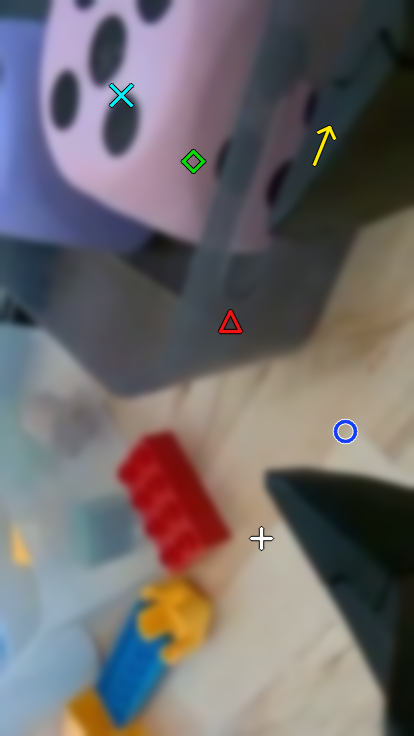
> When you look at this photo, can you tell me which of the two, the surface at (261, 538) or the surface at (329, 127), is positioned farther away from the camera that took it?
the surface at (261, 538)
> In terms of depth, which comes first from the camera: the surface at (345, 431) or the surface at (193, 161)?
the surface at (193, 161)
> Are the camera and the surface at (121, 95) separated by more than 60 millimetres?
yes
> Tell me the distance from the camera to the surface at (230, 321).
155 millimetres
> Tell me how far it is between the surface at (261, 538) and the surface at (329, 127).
187 millimetres
